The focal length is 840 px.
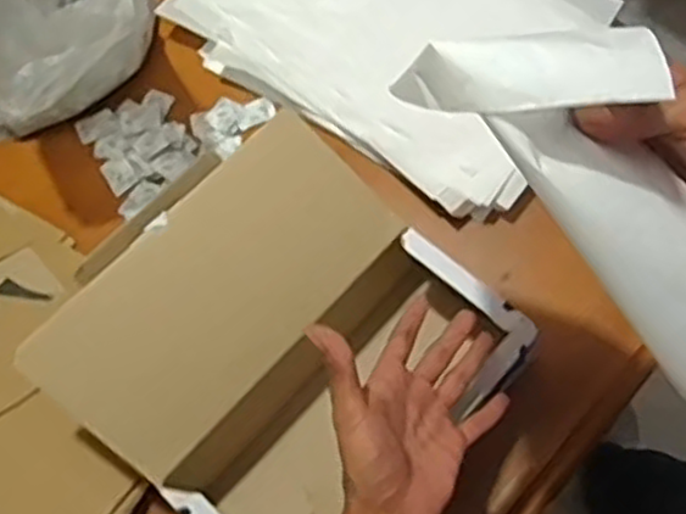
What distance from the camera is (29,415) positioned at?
78.7 centimetres

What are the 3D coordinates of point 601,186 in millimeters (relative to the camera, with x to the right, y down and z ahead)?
(107, -29, 330)

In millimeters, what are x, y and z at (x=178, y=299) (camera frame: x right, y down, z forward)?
(-120, 30, 686)

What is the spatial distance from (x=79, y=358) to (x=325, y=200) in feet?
0.706

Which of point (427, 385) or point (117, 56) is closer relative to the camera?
point (427, 385)

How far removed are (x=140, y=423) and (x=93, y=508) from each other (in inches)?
4.75

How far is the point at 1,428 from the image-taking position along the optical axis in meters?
0.782

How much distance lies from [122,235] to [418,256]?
0.233 metres

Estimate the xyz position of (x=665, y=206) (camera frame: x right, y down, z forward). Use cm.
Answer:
(14.1, -2.2, 34.5)

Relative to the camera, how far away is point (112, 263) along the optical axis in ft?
2.191

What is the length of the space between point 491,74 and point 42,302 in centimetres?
62.8

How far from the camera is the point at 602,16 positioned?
0.858m

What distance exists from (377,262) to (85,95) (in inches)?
14.93

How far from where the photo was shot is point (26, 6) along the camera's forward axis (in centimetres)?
82.1

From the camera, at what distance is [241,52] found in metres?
0.888

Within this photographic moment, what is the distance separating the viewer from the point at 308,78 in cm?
87.7

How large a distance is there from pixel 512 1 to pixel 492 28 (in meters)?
0.040

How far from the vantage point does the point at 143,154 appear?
88.2cm

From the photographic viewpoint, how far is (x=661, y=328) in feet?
1.084
